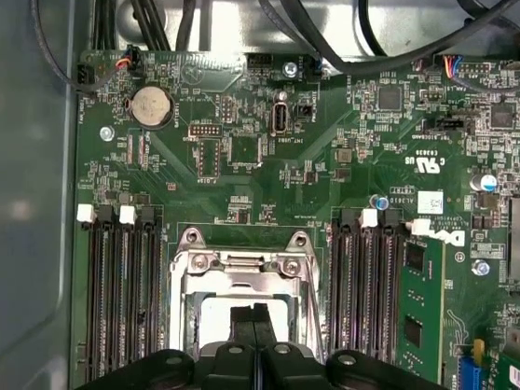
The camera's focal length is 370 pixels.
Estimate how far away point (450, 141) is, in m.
0.189
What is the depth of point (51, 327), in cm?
17.7
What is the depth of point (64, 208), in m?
0.186
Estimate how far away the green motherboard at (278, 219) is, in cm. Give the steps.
True span ≈ 21.8 cm
Endpoints: (77, 219), (517, 221)
Apparent span = sqrt((517 - 77)^2 + (221 - 219)^2) = 440 px
Distance from the camera = focal length * true span / apparent span = 370 * 21.8 / 440 = 18.3 cm
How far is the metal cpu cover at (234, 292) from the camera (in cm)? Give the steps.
True span ≈ 7.4 cm
Endpoints: (171, 290), (316, 295)
Apparent span = sqrt((316 - 171)^2 + (295 - 290)^2) = 145 px
Distance from the camera = focal length * true span / apparent span = 370 * 7.4 / 145 = 18.9 cm
